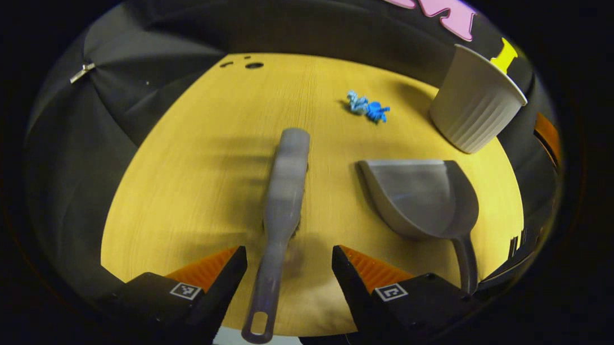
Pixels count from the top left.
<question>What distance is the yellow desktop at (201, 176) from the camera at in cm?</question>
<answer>20.8 centimeters</answer>
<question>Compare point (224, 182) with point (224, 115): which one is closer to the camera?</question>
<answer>point (224, 182)</answer>
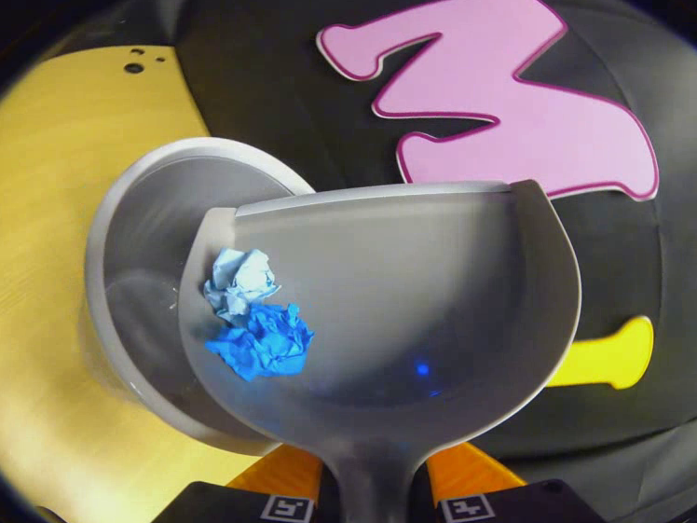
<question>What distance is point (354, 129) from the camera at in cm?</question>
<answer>33.1 centimeters</answer>
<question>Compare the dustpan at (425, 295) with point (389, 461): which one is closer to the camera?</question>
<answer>point (389, 461)</answer>
